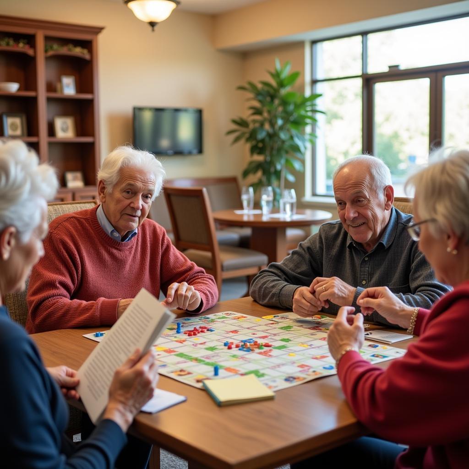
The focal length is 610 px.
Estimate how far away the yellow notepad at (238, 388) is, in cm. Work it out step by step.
Endpoints: (203, 381), (274, 395)
Actual size ~ 15.2 cm
Size in the image = sqrt((274 - 203)**2 + (395 - 381)**2) = 72 px
Distance from the camera = focal length * actual size / size in the image = 610 * 15.2 / 72 = 128.8 cm
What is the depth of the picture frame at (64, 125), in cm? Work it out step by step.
Endpoints: (64, 115), (64, 138)
Actual size ~ 22.7 cm
Size in the image = 138 - 115 = 23 px
Distance from the camera = focal length * actual size / size in the image = 610 * 22.7 / 23 = 602.0 cm
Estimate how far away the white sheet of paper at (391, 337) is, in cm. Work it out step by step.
Endpoints: (366, 331), (410, 338)
Actual size ~ 12.4 cm
Size in the image = sqrt((410 - 366)**2 + (338 - 331)**2) = 45 px
Distance from the camera = focal length * actual size / size in the image = 610 * 12.4 / 45 = 168.1 cm
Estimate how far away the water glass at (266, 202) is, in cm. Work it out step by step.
Endpoints: (266, 186), (266, 215)
Actual size ~ 24.5 cm
Size in the image = 215 - 186 = 29 px
Distance from the camera = focal length * actual size / size in the image = 610 * 24.5 / 29 = 515.3 cm
